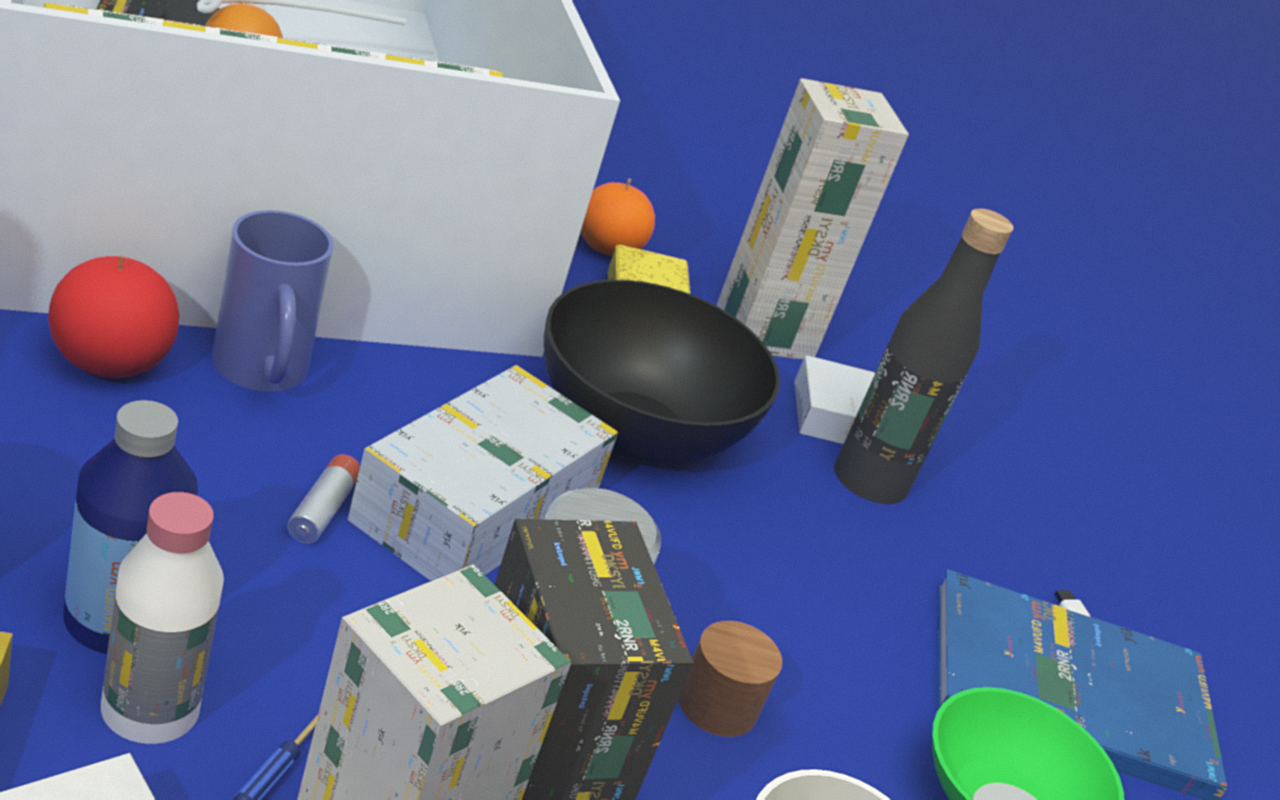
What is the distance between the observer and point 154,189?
1069mm

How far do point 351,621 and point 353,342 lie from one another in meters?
0.525

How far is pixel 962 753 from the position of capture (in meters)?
1.000

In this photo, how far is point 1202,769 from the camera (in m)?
1.040

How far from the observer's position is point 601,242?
1358 mm

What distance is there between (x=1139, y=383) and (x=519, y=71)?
0.626m

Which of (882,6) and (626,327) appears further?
(882,6)

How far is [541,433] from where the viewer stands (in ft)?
3.457

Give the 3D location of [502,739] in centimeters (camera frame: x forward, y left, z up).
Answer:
(69.7, 5.9, -14.6)

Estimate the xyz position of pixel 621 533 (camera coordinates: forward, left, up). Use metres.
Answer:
(0.818, 0.009, -0.067)

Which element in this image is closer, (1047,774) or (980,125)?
(1047,774)

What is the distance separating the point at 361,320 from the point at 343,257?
0.057 metres

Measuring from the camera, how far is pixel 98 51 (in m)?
1.002

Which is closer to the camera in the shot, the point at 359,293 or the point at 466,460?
the point at 466,460

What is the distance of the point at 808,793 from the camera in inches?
32.08

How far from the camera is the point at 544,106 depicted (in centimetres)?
110.1

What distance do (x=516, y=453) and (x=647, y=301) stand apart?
0.245 metres
